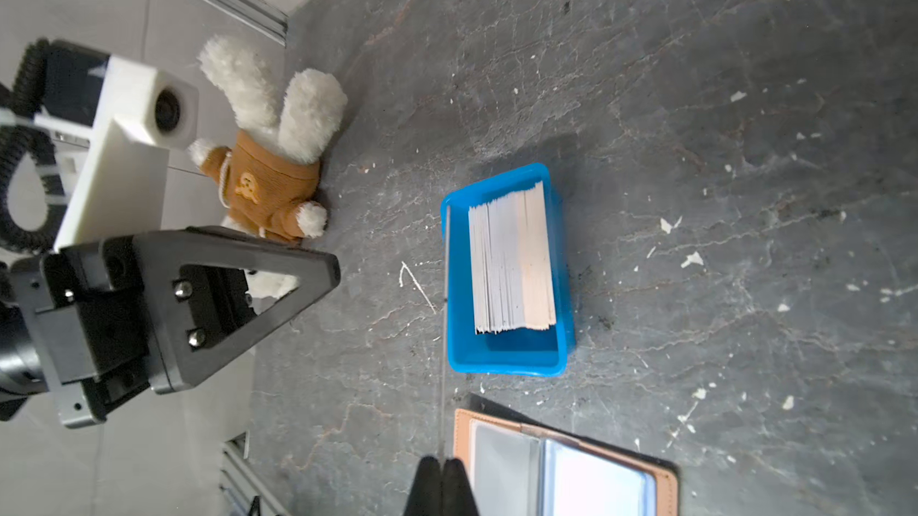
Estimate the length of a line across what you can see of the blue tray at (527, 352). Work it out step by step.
Real size ~ 13.3 cm
Edge pixels: (503, 174), (512, 373)
Size in the image = sqrt((512 - 503)**2 + (373 - 174)**2) = 199 px
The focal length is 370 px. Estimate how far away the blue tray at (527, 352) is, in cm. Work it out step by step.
Depth = focal length * real size / size in the image = 370 * 13.3 / 199 = 24.7 cm
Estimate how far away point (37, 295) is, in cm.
13.4
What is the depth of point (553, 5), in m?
0.29
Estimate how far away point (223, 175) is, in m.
0.49
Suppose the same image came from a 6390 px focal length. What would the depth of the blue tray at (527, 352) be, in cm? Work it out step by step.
Depth = focal length * real size / size in the image = 6390 * 13.3 / 199 = 427.1 cm
